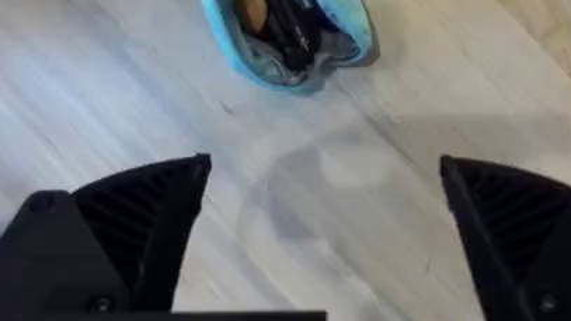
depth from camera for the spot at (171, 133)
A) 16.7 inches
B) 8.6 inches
A
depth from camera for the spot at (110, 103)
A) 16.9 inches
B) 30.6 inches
A
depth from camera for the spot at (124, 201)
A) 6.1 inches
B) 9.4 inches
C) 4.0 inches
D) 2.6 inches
A
